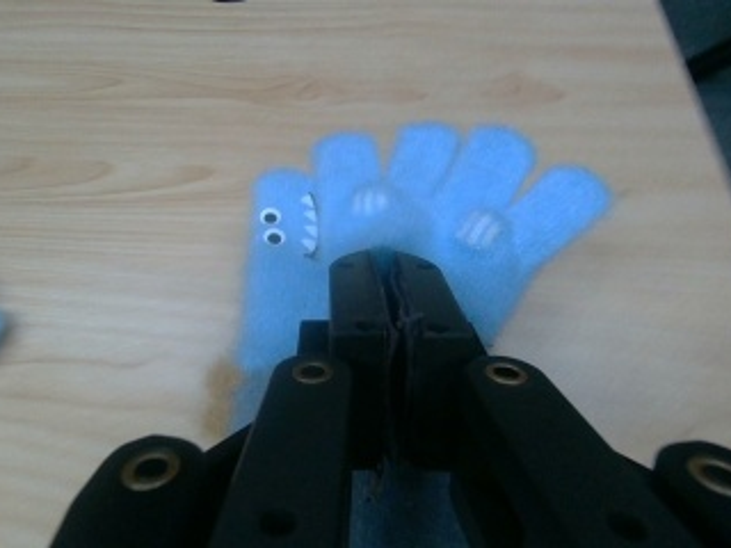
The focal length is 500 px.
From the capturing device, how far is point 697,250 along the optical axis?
20.2 cm

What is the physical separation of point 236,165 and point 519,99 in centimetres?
14.2

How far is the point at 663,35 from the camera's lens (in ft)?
0.902

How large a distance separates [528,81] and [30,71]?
0.272 metres

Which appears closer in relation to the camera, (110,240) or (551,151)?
(110,240)

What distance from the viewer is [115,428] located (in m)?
0.163

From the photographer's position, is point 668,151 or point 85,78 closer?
point 668,151

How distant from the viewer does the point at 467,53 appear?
0.883 ft

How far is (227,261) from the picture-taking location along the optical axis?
0.198 meters

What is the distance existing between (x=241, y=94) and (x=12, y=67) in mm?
140

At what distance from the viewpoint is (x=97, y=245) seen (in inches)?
8.00

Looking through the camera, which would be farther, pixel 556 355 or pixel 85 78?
pixel 85 78

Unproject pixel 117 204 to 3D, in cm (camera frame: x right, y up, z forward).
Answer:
(-11.1, 3.1, 21.5)

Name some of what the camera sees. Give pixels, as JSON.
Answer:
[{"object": "blue glove", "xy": [419, 218]}]

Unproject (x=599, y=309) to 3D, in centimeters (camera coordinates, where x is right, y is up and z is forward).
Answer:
(8.6, -1.3, 18.8)

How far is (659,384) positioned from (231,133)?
0.205 metres

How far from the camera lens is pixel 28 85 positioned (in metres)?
0.260

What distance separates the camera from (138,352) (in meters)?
0.178
